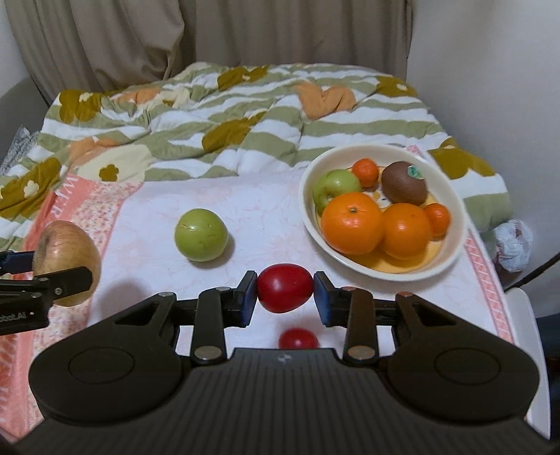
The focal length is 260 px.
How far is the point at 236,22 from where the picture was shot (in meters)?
1.021

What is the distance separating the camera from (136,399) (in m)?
0.036

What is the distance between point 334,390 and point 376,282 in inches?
8.62

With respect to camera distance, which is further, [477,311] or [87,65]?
[87,65]

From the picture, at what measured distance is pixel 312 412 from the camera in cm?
3.9

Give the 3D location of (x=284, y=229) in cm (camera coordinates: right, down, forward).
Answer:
(0.1, 1.5, 29.2)

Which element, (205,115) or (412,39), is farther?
(412,39)

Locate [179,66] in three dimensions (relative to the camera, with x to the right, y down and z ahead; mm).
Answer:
(-528, -758, 1099)

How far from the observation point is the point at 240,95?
2.916 feet

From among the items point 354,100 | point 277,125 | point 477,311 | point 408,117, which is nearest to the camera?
point 477,311

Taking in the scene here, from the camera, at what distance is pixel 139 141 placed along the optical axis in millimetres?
692

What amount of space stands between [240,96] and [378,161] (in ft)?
2.350

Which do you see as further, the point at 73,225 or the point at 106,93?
the point at 106,93

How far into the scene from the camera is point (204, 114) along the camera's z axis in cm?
83.5

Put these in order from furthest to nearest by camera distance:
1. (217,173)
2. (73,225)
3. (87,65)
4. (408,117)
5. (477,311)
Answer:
(87,65) → (408,117) → (217,173) → (477,311) → (73,225)

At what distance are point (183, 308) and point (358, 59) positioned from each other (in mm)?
1505

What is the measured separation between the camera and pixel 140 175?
652mm

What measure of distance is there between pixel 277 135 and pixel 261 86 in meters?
0.411

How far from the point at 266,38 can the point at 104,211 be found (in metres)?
1.195

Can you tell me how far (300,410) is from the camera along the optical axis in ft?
0.129

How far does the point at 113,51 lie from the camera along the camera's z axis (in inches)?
35.44

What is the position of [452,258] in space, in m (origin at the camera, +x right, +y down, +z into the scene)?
(0.166, 0.042, 0.217)

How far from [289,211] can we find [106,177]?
618mm
